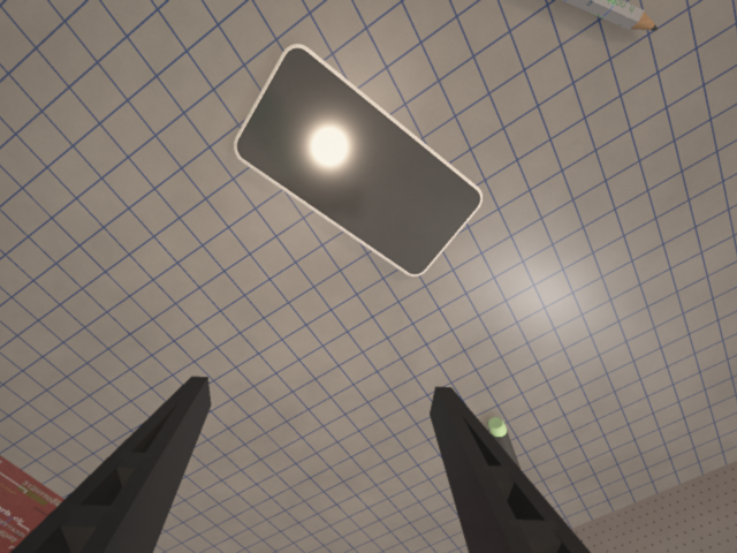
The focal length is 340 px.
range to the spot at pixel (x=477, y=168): 0.224 m
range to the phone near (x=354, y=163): 0.204 m
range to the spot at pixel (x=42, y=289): 0.213 m
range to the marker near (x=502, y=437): 0.298 m
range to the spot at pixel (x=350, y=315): 0.251 m
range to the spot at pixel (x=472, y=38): 0.197 m
